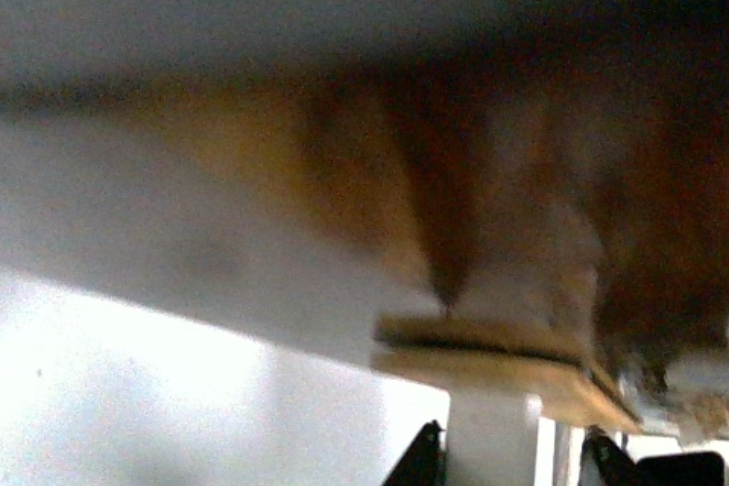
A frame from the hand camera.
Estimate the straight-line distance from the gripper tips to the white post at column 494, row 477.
1.8 centimeters
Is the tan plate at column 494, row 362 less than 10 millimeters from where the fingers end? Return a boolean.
false
